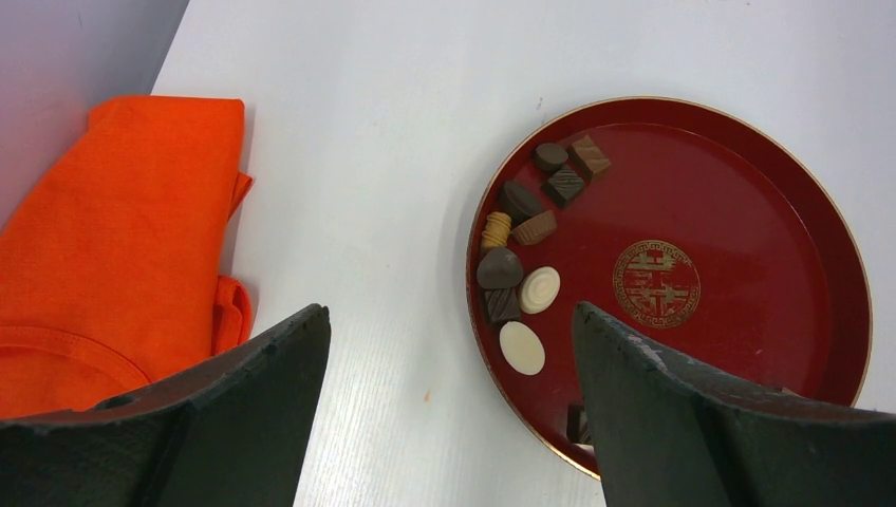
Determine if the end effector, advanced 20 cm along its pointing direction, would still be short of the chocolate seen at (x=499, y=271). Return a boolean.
false
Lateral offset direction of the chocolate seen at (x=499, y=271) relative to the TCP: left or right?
Right, I think.
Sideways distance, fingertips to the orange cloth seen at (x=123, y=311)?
About 23.0 cm left.
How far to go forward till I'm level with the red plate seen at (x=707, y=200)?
That'd be 19.2 cm.
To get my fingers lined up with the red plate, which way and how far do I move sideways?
I'd say 21.3 cm right.
